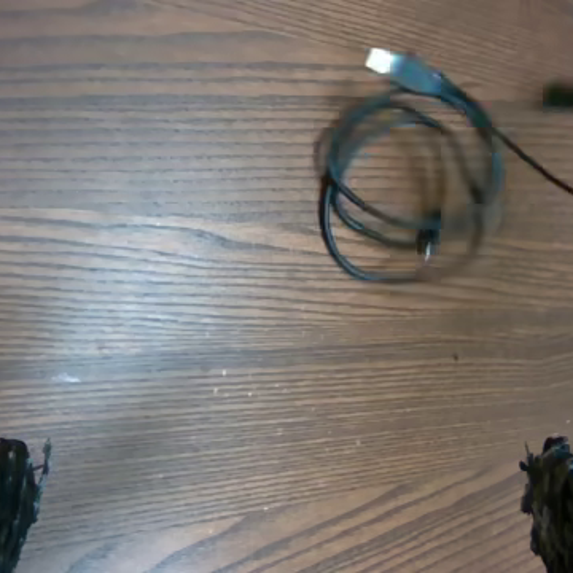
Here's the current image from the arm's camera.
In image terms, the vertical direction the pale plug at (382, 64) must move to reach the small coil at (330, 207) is down.
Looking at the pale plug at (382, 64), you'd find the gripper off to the left in this shot.
